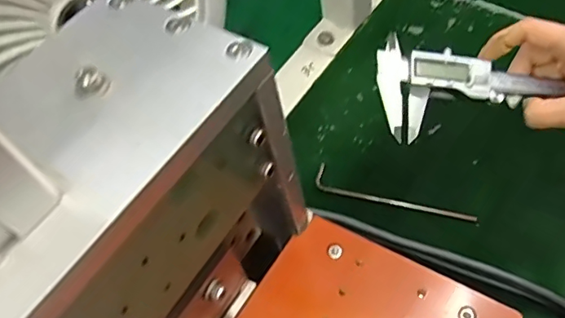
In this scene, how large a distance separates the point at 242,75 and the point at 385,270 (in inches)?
5.68

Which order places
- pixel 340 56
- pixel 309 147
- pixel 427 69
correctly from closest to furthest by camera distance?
pixel 427 69, pixel 309 147, pixel 340 56

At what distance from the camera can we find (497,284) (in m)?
0.370

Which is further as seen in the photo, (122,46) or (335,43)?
(335,43)

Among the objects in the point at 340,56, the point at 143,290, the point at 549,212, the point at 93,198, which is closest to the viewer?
the point at 93,198

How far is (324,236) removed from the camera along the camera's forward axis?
12.26 inches

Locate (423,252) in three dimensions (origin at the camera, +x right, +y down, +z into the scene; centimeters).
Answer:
(11.1, 7.3, 39.5)

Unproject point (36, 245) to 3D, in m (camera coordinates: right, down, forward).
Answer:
(-0.074, 0.028, 0.180)

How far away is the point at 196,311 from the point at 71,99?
0.112 m

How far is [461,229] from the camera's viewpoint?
0.418 metres

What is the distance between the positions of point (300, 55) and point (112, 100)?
1.185 feet

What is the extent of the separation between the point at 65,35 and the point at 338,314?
183 millimetres

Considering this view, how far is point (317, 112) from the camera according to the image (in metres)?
0.515

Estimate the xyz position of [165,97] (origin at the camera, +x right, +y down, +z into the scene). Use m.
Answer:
(-0.042, -0.023, 0.214)

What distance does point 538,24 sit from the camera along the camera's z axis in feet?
1.146

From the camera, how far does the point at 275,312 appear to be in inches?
11.42

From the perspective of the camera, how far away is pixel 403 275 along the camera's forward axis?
289 millimetres

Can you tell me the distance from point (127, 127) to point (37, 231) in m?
0.048

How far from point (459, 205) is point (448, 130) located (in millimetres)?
79

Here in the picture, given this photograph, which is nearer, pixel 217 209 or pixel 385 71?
pixel 217 209

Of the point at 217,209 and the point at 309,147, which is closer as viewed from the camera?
the point at 217,209

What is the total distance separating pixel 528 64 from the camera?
0.375 meters

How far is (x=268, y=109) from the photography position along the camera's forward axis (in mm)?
235
